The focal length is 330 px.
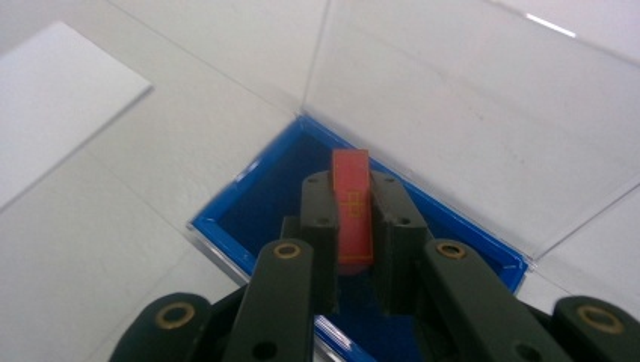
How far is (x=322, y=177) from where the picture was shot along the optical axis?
0.11 metres

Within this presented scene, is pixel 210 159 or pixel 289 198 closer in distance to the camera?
pixel 289 198

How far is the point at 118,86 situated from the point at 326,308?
0.682ft

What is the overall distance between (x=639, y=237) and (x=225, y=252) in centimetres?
20.5

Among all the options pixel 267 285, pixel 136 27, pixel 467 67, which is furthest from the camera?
pixel 136 27

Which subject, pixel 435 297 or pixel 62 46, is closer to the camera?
pixel 435 297

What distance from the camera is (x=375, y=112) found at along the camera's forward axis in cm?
20.1

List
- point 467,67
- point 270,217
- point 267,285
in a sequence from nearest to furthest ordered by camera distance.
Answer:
1. point 267,285
2. point 270,217
3. point 467,67

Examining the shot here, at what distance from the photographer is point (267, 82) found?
21.2cm

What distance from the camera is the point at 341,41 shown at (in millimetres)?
228

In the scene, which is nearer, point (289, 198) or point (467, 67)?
point (289, 198)

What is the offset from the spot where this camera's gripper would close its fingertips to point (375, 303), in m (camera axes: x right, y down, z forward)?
(0.015, 0.045, 0.026)

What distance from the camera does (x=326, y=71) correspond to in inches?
8.50

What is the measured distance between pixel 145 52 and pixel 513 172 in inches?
9.75

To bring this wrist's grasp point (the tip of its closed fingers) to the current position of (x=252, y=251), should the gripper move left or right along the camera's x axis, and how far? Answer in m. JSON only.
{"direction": "left", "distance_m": 0.039}

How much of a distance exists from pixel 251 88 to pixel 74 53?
5.10 inches

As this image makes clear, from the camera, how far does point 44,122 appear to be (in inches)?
7.85

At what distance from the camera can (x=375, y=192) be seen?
3.63 inches

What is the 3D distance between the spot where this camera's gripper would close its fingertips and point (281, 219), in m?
0.05

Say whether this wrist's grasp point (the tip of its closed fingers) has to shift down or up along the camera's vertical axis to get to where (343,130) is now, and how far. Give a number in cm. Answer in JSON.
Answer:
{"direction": "up", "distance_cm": 3.6}

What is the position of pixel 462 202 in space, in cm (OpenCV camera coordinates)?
(7.6, 1.2, 17.5)

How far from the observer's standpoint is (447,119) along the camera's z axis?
0.20 meters

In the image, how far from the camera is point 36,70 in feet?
0.72

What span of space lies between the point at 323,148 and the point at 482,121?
0.10 m

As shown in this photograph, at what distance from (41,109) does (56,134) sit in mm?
26

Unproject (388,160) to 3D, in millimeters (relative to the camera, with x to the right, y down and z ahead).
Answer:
(39, -11, 187)

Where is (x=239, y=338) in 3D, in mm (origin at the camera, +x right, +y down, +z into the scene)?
(-12, 24, 49)
